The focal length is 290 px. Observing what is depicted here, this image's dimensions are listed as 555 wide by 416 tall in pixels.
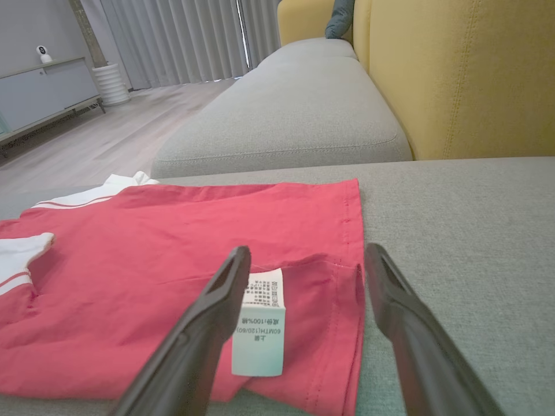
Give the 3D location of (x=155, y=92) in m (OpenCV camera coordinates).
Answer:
(-1.413, -1.341, 3.562)

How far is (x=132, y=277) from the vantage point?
0.780 ft

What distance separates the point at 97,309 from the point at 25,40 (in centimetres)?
341.7

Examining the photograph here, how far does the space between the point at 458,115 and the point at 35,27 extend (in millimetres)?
3572

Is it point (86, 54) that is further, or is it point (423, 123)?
point (86, 54)

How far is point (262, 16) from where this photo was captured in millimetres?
3296

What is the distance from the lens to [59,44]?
2893 millimetres

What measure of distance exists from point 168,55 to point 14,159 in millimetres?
2181

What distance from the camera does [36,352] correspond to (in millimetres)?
195

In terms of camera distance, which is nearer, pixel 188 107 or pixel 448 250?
pixel 448 250

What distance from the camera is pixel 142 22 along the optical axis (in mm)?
3463

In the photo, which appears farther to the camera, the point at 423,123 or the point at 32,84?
the point at 32,84

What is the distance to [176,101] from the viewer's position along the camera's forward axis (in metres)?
2.917

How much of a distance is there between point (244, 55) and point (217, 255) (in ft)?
12.364

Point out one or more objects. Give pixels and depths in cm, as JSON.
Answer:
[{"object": "label", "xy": [259, 323], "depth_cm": 14.1}, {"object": "low cabinet", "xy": [2, 104], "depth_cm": 204.6}, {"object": "garment", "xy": [164, 260], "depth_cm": 25.1}]

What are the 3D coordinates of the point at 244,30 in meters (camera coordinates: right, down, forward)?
(-0.365, -1.992, 3.391)

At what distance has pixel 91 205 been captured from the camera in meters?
0.379

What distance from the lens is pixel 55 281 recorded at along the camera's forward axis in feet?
0.840
